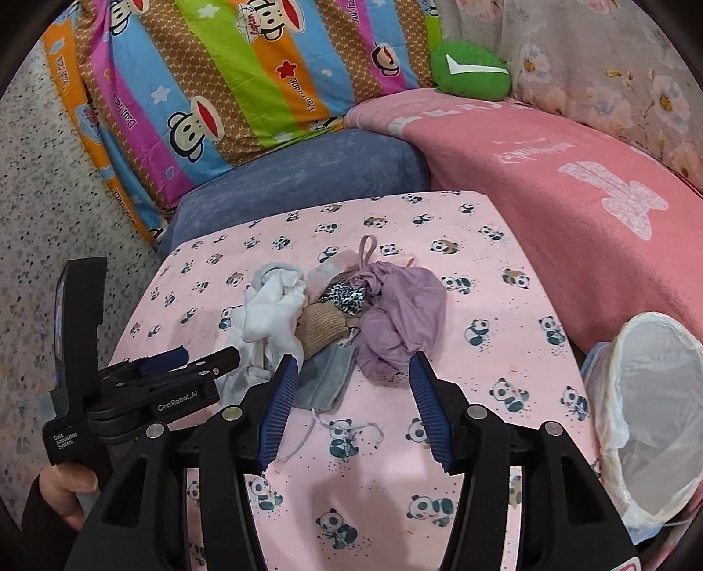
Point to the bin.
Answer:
(650,422)

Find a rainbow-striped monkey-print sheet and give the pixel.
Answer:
[211,75]

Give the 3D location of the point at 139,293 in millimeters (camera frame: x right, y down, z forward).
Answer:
(-660, -7, 655)

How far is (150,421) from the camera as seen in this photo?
0.11 meters

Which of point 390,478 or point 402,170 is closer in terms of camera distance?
point 390,478

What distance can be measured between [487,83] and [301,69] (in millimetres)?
732

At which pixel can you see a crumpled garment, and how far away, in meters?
[405, 320], 0.214 meters

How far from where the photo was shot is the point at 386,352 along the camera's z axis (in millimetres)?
209

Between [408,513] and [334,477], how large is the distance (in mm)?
67

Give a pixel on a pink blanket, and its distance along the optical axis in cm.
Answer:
(570, 175), 32.2 cm

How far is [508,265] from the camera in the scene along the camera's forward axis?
29.2cm

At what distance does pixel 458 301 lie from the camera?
0.27 m

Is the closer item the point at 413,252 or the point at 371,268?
the point at 371,268

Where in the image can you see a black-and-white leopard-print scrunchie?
(344,297)

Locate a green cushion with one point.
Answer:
(470, 73)

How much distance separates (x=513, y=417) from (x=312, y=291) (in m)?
0.23

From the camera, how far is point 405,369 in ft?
0.64

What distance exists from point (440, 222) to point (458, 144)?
0.27 m

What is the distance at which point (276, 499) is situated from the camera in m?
0.18

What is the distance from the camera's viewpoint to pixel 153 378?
12.5 centimetres

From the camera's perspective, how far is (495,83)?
2.428 feet

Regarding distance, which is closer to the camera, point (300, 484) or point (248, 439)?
point (248, 439)

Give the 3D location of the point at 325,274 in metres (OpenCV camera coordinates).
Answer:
(-0.031, -0.024, 0.305)
